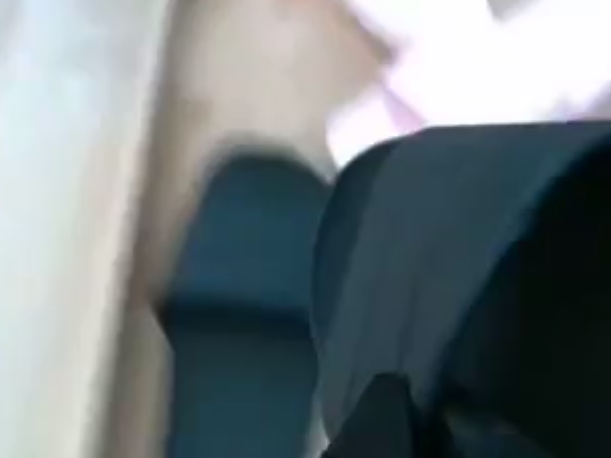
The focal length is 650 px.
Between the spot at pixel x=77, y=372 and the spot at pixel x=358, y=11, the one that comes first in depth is the spot at pixel x=77, y=372.
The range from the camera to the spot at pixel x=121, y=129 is forty centimetres.
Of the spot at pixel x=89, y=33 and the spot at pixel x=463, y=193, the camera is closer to the spot at pixel x=463, y=193.
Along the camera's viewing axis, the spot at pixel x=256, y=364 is thirty-five centimetres out.
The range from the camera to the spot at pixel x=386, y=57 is forty-seven centimetres.
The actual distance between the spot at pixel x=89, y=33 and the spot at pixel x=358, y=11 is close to eighteen centimetres.
